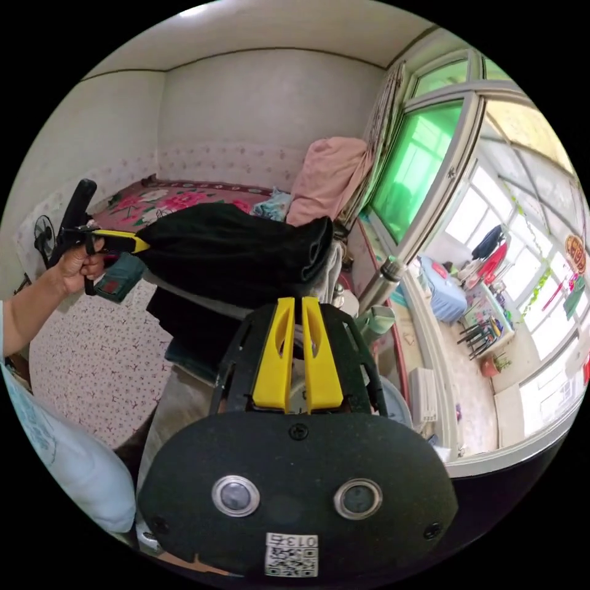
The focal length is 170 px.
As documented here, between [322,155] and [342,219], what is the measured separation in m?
0.567

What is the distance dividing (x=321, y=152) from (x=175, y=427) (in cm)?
173.7

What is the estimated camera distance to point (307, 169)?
1157 millimetres

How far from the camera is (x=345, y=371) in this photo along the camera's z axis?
0.069 metres

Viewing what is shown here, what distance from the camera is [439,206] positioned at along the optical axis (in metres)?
0.608

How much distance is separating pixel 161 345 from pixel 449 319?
3.025 metres

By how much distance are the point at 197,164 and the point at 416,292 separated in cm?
295.5

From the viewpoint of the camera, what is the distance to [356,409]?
5.5 cm

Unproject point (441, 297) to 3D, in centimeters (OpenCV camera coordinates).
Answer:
(180.2, -1.2, 168.4)

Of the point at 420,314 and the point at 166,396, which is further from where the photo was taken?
the point at 420,314

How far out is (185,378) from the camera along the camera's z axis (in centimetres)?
40.4

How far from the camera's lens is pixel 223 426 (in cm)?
4.4

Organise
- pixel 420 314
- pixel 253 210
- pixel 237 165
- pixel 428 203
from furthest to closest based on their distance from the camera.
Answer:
pixel 237 165, pixel 253 210, pixel 428 203, pixel 420 314

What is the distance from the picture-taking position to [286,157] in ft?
5.666

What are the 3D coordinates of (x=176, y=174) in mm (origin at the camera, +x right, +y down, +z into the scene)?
(-1870, -1926, 1862)

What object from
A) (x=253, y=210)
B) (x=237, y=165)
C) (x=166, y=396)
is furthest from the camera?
(x=237, y=165)

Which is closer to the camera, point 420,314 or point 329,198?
point 420,314

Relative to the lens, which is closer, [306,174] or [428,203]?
[428,203]

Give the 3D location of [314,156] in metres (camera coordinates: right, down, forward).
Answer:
(0.140, -1.120, 1.085)

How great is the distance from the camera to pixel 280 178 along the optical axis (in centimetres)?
191.4

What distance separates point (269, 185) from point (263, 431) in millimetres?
2497

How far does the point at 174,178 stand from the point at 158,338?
287.9 centimetres

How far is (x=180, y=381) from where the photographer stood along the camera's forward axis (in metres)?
0.398
